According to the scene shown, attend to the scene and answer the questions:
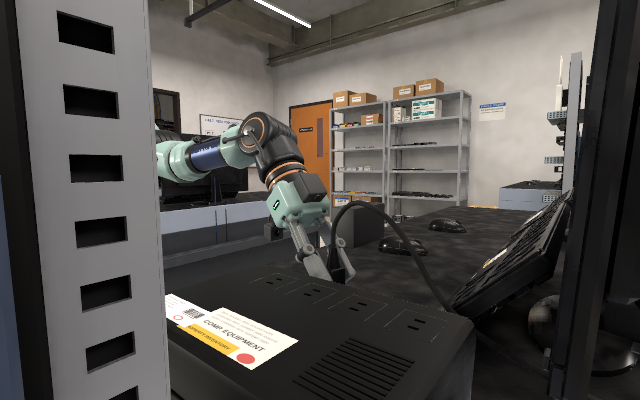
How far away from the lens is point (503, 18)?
4011 mm

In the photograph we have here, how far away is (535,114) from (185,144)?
14.561 ft

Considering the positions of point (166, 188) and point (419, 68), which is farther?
point (419, 68)

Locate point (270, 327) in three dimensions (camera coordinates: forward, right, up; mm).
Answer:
(236, -36, -92)

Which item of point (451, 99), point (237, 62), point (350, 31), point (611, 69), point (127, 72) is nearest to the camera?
point (127, 72)

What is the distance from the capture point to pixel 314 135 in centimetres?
602.6

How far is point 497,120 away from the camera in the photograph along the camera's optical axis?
13.597 feet

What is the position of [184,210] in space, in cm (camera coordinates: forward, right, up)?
(153.1, -63.7, -4.9)

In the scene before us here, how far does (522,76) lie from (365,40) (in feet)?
7.840

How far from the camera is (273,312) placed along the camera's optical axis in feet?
0.854

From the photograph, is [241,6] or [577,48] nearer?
[577,48]

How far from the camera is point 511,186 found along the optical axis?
2.948 m

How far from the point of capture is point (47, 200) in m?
0.097

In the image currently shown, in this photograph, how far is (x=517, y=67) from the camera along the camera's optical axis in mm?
3963

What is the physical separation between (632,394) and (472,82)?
470.3 centimetres

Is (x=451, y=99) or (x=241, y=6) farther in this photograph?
(x=241, y=6)

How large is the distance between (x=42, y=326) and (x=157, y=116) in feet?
26.337

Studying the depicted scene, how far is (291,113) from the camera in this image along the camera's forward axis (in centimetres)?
633.9

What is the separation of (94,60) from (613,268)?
0.981ft

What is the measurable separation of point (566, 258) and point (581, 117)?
245.7 centimetres

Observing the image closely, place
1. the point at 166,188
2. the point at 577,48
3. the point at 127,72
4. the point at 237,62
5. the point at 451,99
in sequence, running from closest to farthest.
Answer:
the point at 127,72 < the point at 166,188 < the point at 577,48 < the point at 451,99 < the point at 237,62

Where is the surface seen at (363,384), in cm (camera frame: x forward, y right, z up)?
(17.2, 2.3, -9.7)

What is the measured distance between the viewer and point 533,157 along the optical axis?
3938mm
